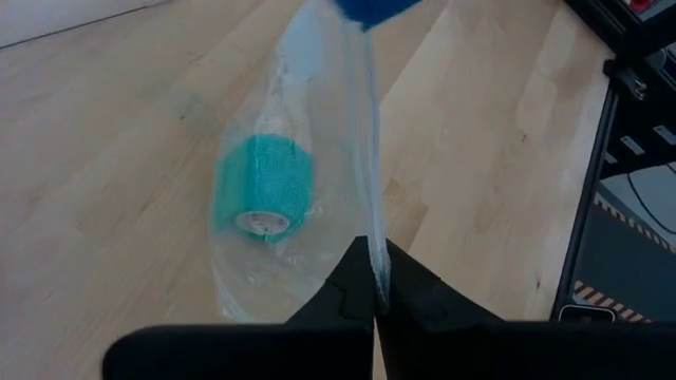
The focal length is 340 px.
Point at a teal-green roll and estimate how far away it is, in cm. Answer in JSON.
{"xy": [264, 190], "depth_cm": 19.4}
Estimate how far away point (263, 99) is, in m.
0.257
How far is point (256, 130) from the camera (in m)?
0.248
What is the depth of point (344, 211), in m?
0.246
